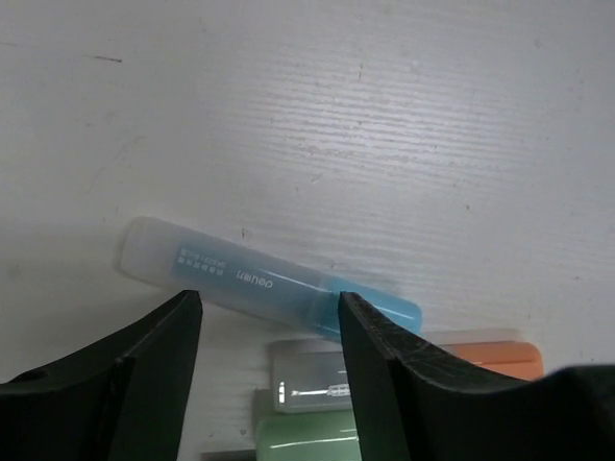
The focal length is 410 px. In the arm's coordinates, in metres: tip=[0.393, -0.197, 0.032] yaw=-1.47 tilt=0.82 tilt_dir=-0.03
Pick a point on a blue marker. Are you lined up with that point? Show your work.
Blue marker: pixel (241, 278)
Going straight down, the gripper lands at: (267, 299)
Gap right in the image ≈ -0.010 m
Gap up in the image ≈ 0.007 m
Image right, in the arm's axes = (cos(yaw), sin(yaw)) = (cos(-1.47), sin(-1.47)) = (0.101, -0.995)
Image up, in the arm's axes = (-sin(yaw), cos(yaw)) = (0.995, 0.101)
Move = gap right · image right + gap up · image up = -0.010 · (0.101, -0.995) + 0.007 · (0.995, 0.101) = (0.006, 0.011) m
New position = tip + move = (0.393, -0.197) + (0.006, 0.011) = (0.399, -0.186) m
Length of the move = √(0.006² + 0.011²) = 0.013 m
Lined up (within 0.02 m)? 0.013 < 0.02, so yes
